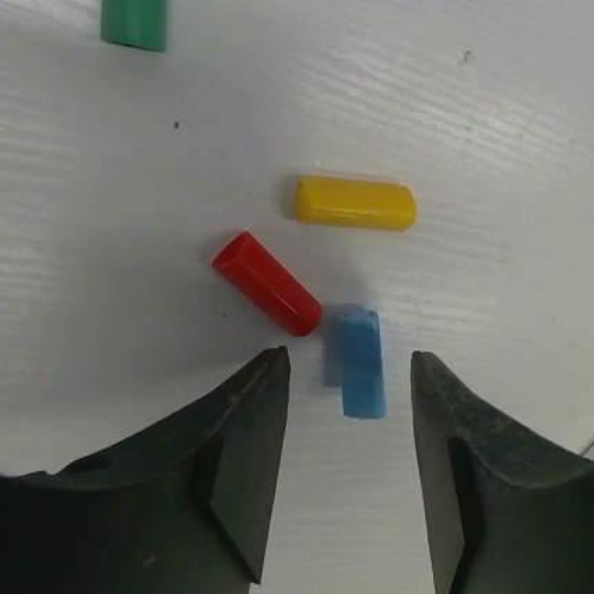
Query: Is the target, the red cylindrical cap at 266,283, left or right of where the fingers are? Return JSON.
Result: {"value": "left"}
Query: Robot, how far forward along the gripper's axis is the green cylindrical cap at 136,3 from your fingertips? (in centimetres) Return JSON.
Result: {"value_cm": 3.4}
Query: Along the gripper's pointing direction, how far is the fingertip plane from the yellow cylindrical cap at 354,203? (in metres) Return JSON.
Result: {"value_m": 0.026}
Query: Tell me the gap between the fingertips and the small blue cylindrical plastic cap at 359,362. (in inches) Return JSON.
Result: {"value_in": 0.4}
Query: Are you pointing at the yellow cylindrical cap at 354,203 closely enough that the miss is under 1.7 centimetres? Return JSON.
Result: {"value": false}
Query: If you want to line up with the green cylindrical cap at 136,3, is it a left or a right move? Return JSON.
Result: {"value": "left"}
